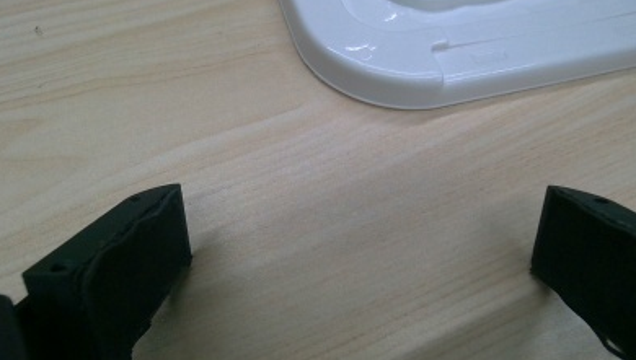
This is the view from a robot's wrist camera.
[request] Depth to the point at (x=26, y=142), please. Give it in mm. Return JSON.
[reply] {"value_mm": 118}
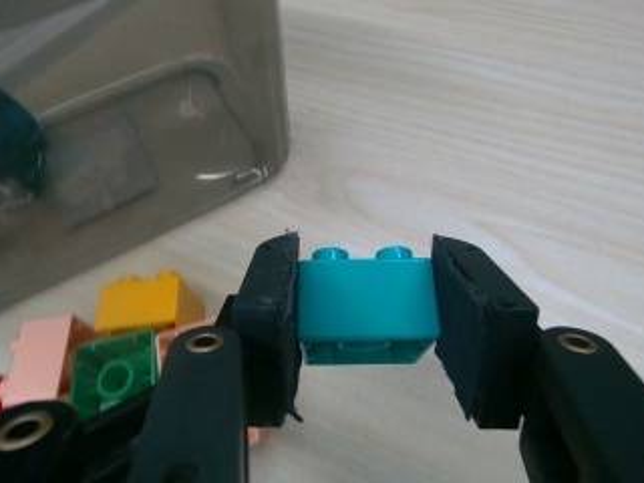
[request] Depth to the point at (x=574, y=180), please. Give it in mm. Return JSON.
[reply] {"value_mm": 215}
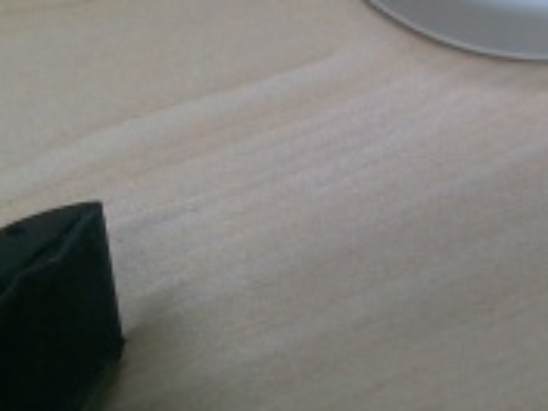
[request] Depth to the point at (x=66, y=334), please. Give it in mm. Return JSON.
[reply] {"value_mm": 79}
